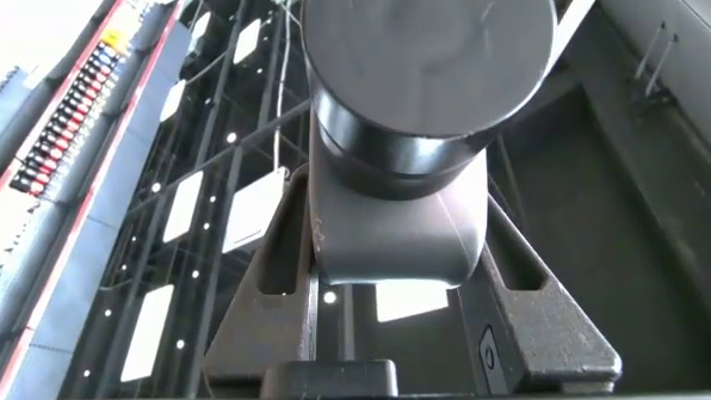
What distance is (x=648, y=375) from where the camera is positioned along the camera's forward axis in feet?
7.808

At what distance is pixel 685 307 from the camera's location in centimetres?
243.5

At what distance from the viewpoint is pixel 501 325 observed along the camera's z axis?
7.7cm

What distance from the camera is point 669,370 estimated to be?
92.21 inches

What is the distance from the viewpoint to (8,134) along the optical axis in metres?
2.634

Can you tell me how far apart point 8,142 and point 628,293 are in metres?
4.323

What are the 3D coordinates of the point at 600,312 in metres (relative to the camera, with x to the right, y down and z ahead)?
(1.635, 0.749, 2.640)

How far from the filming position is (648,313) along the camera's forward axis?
8.230ft

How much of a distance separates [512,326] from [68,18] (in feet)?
3.721

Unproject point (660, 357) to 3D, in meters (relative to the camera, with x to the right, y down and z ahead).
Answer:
(1.829, 0.947, 2.387)

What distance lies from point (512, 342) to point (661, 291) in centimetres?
316.3

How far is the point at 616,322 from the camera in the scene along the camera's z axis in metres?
2.570

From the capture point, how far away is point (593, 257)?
2.807 m

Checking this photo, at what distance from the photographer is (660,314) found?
2479 mm

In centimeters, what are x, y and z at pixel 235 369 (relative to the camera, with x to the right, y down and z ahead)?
(-2.1, 3.0, 6.9)

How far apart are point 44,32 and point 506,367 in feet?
3.542
